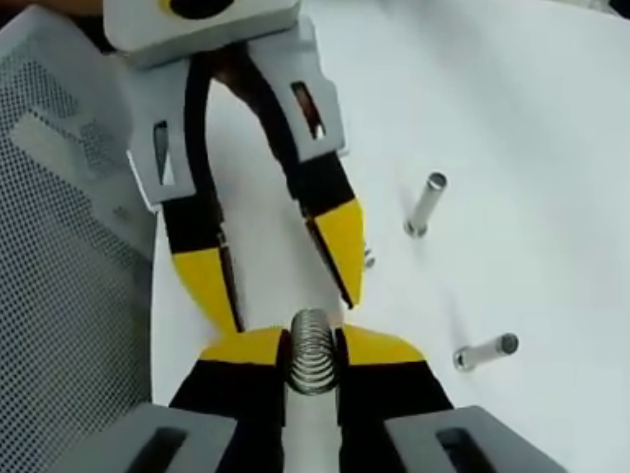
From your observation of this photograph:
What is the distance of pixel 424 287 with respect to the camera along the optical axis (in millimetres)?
220

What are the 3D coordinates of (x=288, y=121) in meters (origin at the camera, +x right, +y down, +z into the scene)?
(-0.010, -0.046, 0.133)

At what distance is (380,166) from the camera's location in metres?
0.27

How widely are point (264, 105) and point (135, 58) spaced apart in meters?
0.06

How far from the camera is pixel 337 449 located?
17.4 cm

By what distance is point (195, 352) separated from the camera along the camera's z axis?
0.662 ft

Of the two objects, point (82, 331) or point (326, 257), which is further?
point (82, 331)

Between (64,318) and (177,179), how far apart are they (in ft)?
0.50

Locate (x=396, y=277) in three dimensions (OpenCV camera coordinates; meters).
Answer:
(0.053, 0.028, 0.224)

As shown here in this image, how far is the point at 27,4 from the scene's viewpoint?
0.14m

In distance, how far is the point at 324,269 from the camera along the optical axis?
228mm

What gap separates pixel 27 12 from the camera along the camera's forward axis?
0.462ft

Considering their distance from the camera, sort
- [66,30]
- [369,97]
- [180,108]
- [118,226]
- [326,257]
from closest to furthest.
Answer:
[180,108], [326,257], [66,30], [118,226], [369,97]

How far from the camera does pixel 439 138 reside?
0.921 feet

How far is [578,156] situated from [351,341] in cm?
32.1

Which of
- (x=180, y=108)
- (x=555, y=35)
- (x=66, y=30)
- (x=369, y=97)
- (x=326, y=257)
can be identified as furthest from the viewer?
(x=555, y=35)

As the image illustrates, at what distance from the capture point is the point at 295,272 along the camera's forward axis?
0.745 feet

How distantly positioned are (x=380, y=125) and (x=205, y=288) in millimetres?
217

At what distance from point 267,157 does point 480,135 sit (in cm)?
19.3

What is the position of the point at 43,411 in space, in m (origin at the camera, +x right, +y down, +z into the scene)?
(-0.161, 0.118, 0.144)

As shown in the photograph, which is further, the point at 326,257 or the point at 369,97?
the point at 369,97

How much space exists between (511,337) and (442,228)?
11.0 cm

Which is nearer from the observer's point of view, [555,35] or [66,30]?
[66,30]
